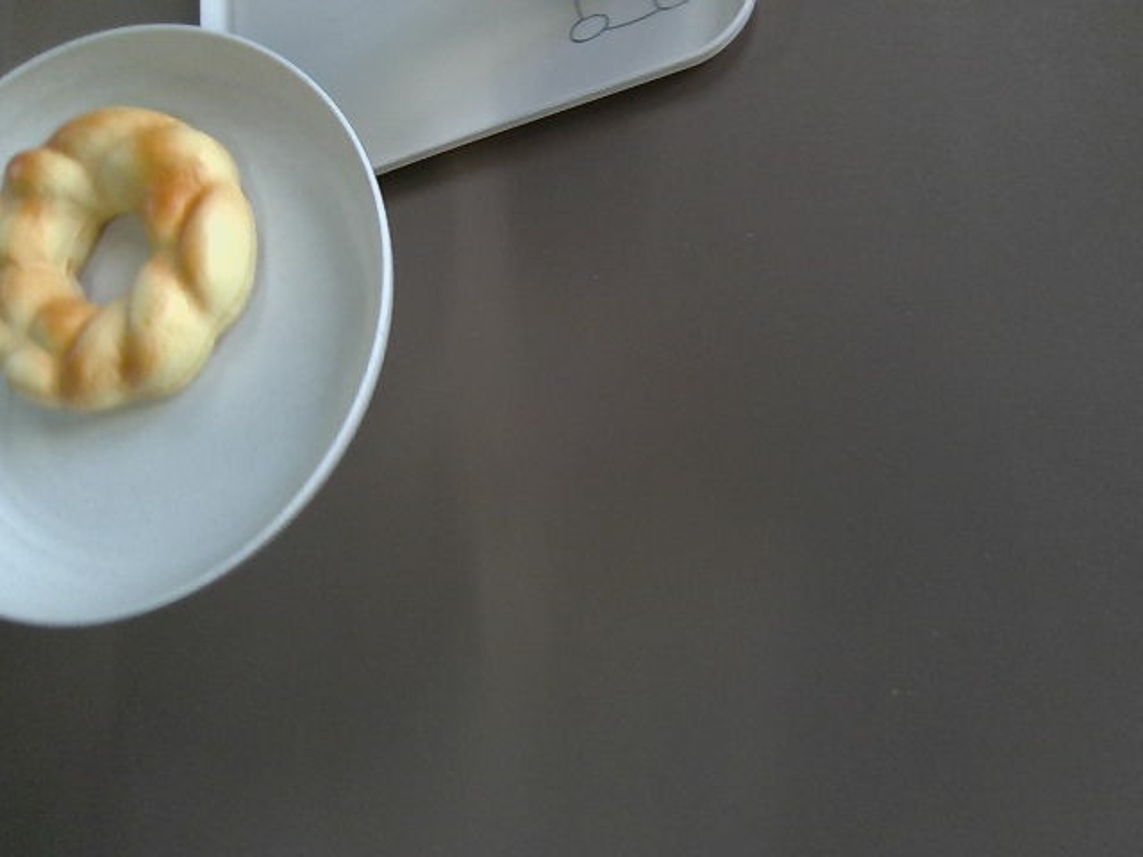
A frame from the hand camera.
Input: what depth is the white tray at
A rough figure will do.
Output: 0.42m
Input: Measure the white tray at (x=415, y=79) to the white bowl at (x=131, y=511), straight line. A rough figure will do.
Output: 0.26m
